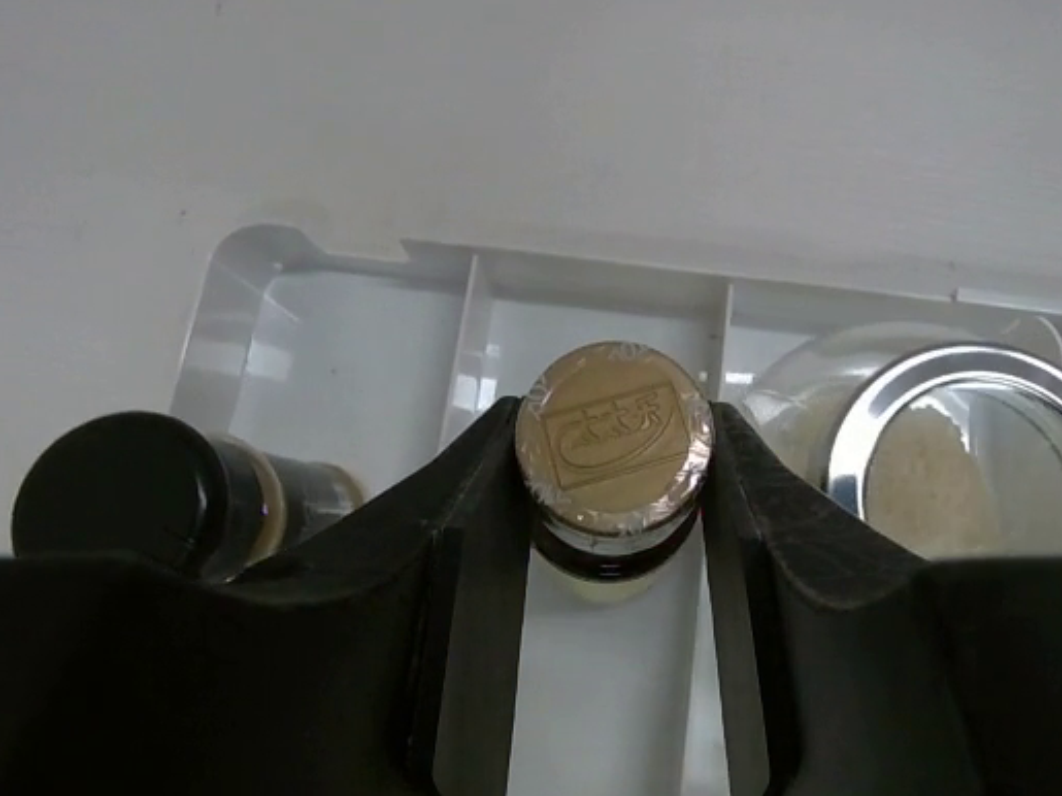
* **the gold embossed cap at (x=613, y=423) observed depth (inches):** 4.4
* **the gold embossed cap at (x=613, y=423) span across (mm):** 28
